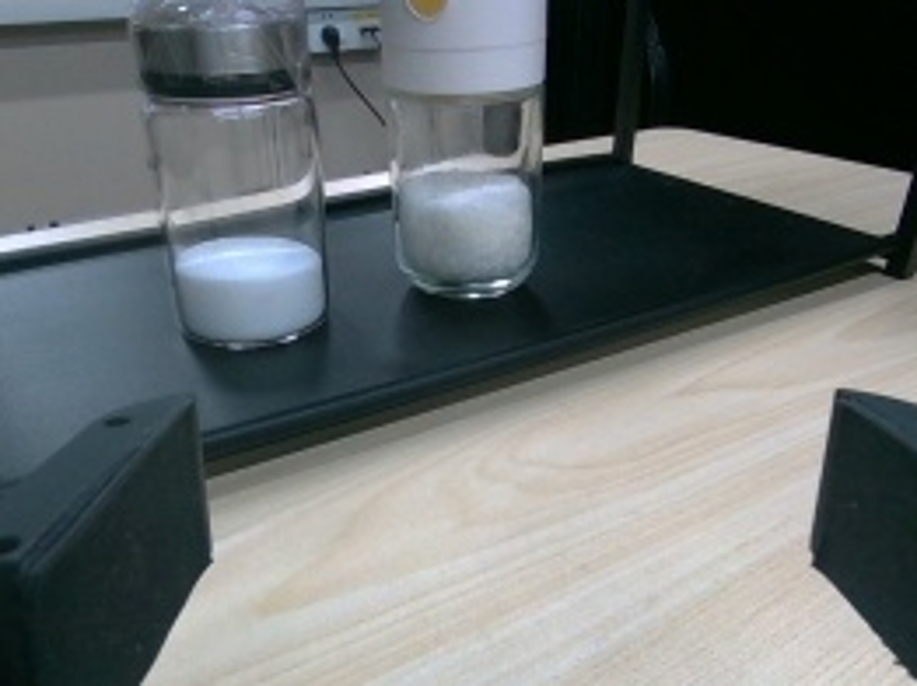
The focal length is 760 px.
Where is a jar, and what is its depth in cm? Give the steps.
Pixel: (225, 113)
Opposite edges: (160, 183), (316, 162)
Apparent size = √((316 − 160)² + (183 − 162)²) = 157 px
Physical size ≈ 5.1 cm
Depth = focal length × physical size ÷ apparent size = 760 × 5.1 ÷ 157 = 24.7 cm
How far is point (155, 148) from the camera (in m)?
0.246
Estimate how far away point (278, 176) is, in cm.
24.8
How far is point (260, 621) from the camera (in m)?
0.174
